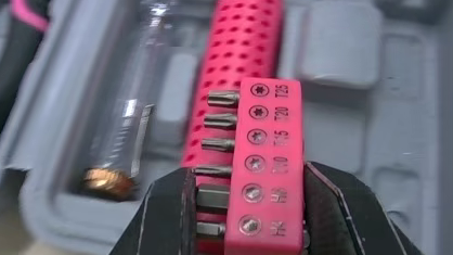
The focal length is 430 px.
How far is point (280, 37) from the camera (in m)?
0.13
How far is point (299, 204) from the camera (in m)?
0.09
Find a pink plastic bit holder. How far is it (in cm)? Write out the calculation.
Location: (253, 152)
Edges: (232, 170), (302, 173)
Apparent size = √((302 − 232)² + (173 − 170)²) = 70 px
Actual size ≈ 1.6 cm
Depth = focal length × actual size / apparent size = 430 × 1.6 / 70 = 9.8 cm
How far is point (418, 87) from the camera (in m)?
0.13
